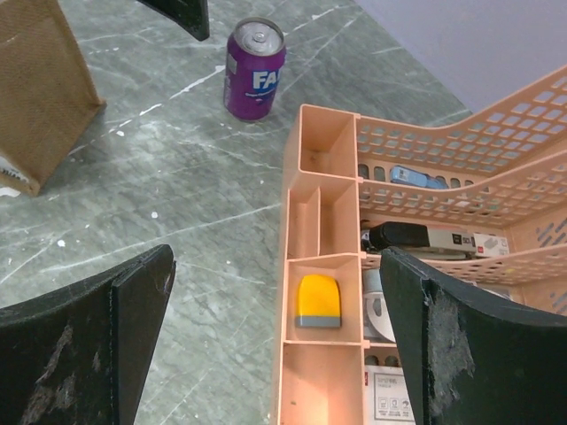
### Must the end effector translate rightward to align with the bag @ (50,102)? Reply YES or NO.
NO.

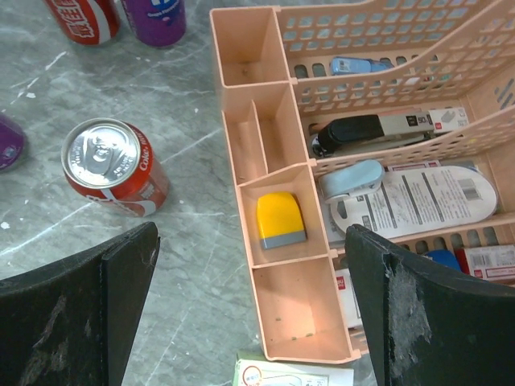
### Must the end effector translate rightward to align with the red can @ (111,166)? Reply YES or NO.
NO.

